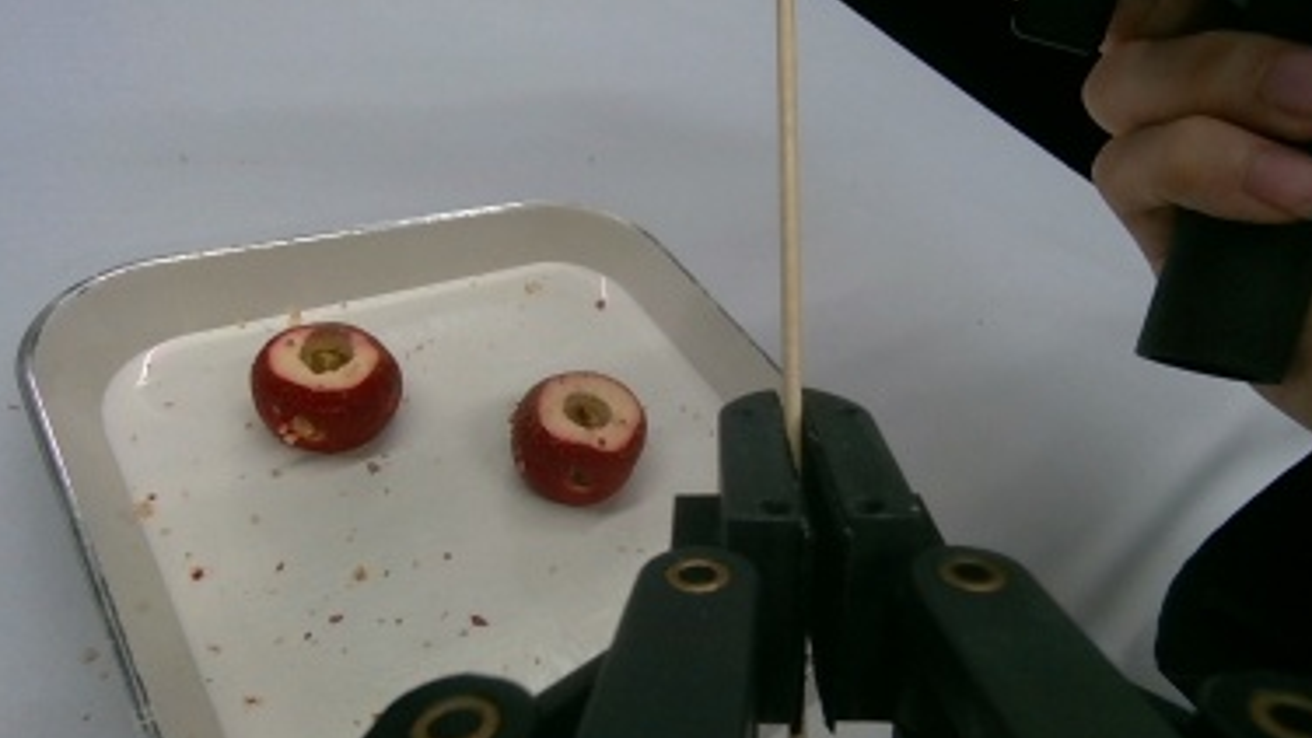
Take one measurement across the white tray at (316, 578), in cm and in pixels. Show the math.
Actual size ≈ 14.9 cm
Edges: (98, 586), (763, 356)
Apparent size = √((763 − 98)² + (586 − 356)²) = 704 px
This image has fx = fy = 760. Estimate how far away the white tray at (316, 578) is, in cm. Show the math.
Depth = focal length × actual size ÷ apparent size = 760 × 14.9 ÷ 704 = 16.1 cm
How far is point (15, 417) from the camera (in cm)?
15.3
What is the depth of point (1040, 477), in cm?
24.1
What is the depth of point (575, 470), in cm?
16.5
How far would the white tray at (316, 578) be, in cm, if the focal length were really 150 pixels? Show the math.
Depth = focal length × actual size ÷ apparent size = 150 × 14.9 ÷ 704 = 3.2 cm
